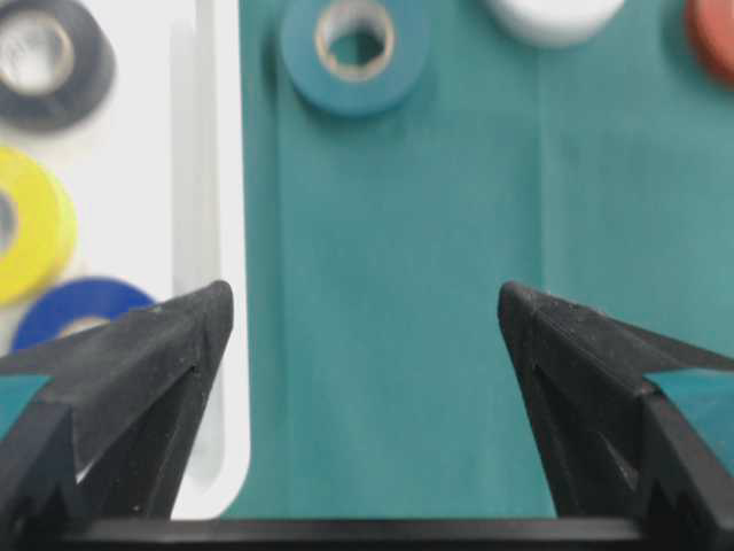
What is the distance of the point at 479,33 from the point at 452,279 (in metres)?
0.126

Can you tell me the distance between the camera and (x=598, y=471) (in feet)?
0.411

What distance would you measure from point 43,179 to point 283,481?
0.178 m

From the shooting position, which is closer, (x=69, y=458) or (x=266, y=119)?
(x=69, y=458)

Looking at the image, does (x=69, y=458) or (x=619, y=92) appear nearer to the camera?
(x=69, y=458)

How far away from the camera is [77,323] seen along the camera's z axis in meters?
0.327

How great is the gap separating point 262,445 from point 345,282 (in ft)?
0.283

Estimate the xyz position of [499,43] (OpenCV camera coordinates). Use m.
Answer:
(0.072, -0.114, 0.368)

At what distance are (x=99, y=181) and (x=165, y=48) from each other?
0.246ft

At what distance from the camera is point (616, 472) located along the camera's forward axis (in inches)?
4.97

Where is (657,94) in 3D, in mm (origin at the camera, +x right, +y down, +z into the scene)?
(151, -88, 365)

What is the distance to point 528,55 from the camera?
1.206 feet

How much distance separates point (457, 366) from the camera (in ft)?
1.141

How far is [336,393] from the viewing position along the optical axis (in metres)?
0.346

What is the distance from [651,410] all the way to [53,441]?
0.075 metres

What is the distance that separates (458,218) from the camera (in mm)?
357

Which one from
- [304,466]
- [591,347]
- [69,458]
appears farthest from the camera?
[304,466]

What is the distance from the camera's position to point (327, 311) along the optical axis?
13.82 inches

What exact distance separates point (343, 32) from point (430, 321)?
14.8cm

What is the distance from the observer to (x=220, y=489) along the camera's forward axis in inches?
11.76

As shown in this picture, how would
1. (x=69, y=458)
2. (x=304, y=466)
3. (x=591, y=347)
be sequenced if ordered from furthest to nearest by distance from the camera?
(x=304, y=466) → (x=591, y=347) → (x=69, y=458)

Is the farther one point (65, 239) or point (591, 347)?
point (65, 239)

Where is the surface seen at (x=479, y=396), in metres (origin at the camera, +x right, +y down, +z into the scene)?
(0.058, 0.060, 0.346)
